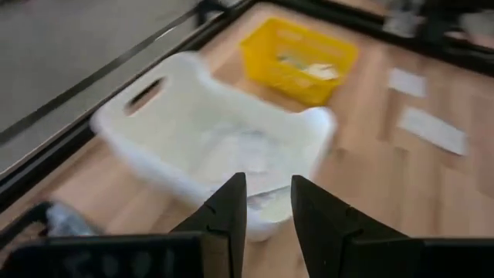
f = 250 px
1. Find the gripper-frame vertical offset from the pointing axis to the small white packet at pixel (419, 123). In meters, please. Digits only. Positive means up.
-0.046
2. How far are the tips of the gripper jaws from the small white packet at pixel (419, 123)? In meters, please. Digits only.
0.361
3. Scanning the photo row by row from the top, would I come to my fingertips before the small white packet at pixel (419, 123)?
no
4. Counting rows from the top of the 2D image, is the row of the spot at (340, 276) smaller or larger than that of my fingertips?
larger
